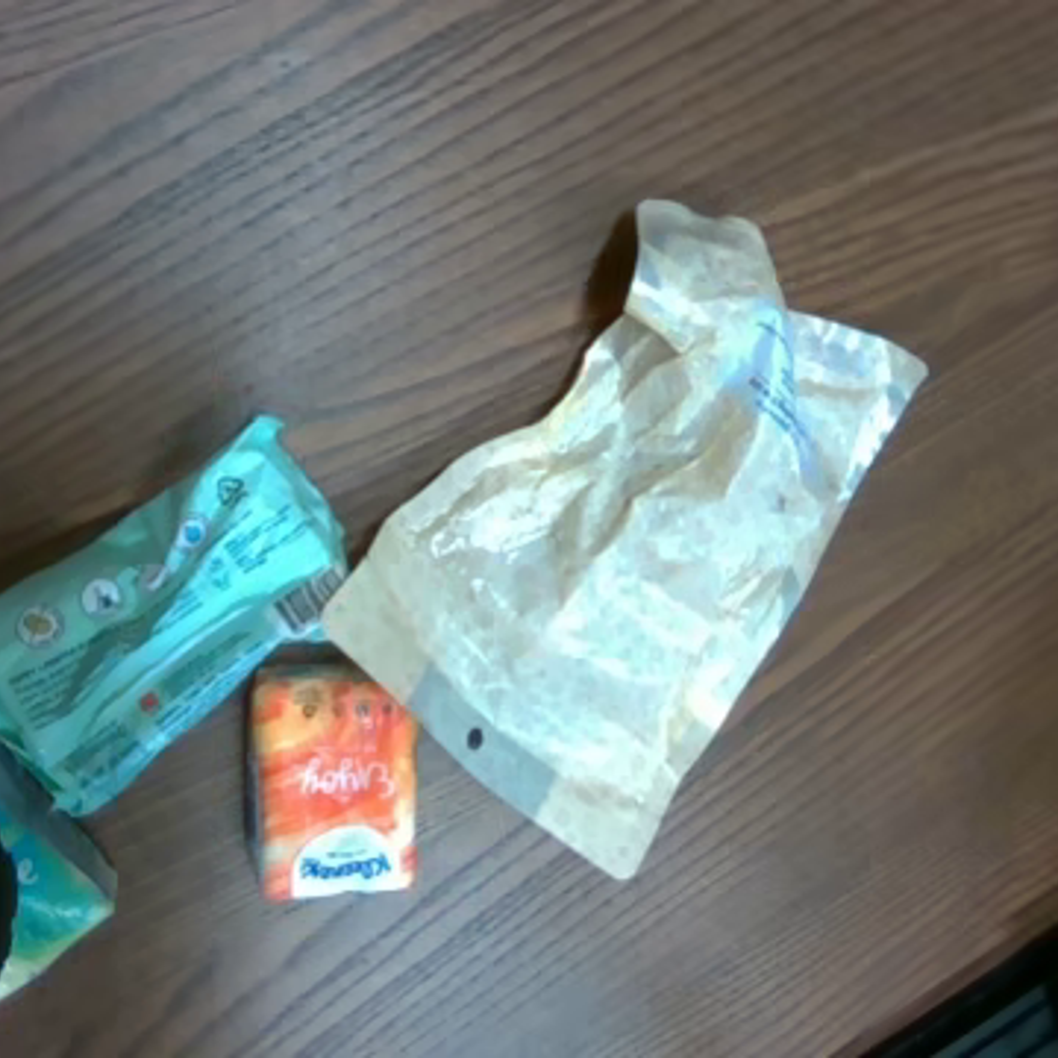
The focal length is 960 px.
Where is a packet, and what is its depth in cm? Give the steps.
Position in the image: (119, 645)
Endpoints: (103, 538), (210, 707)
Apparent size = sqrt((210 - 103)^2 + (707 - 538)^2) = 200 px
True size: about 6.3 cm
Distance from the camera = focal length * true size / apparent size = 960 * 6.3 / 200 = 30.2 cm
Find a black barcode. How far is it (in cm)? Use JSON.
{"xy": [301, 606], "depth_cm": 30.0}
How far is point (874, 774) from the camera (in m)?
0.41
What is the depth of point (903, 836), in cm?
42.0
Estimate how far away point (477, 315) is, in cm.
32.7
